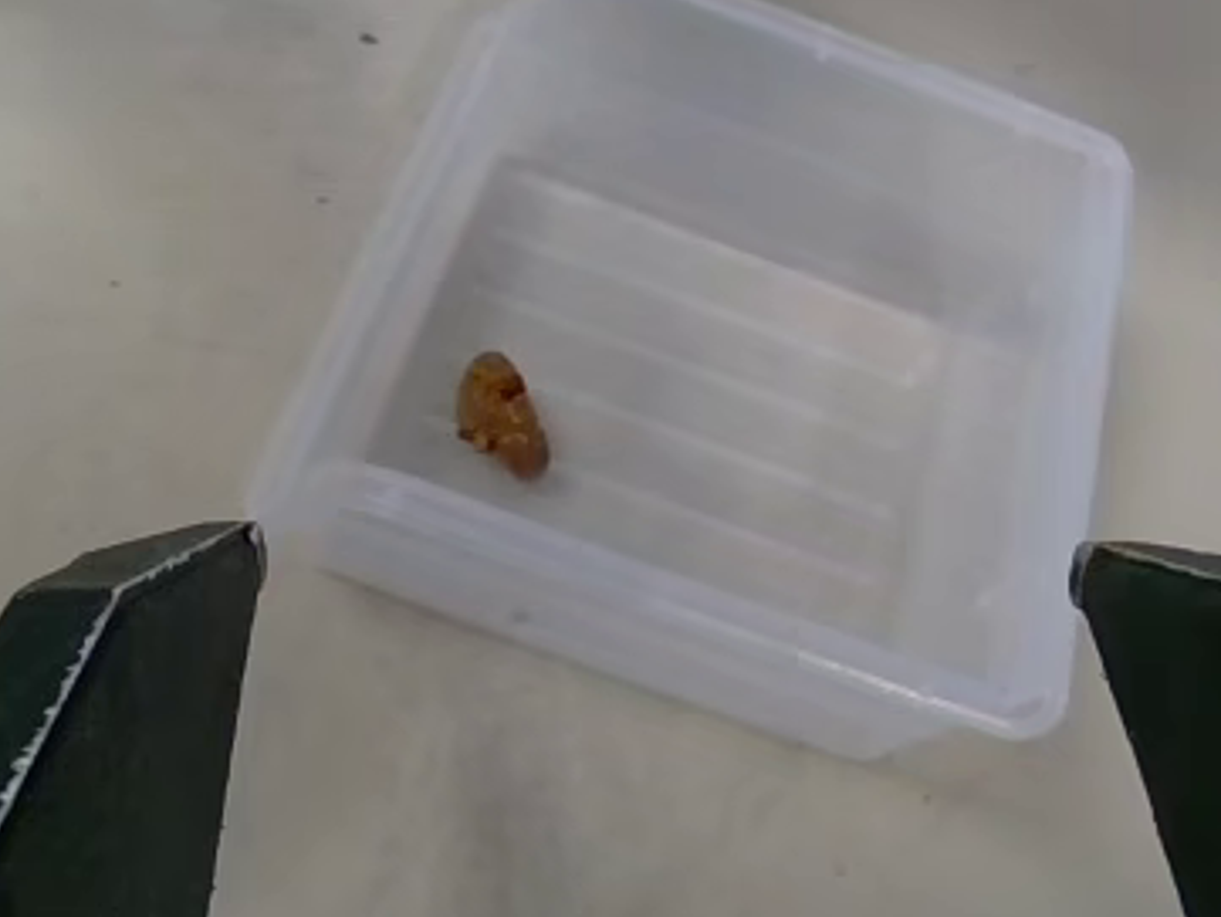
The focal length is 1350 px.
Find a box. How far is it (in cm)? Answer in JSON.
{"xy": [989, 482], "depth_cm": 21.9}
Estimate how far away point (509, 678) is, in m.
0.19
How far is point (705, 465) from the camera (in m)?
0.21
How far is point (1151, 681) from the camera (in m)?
0.09
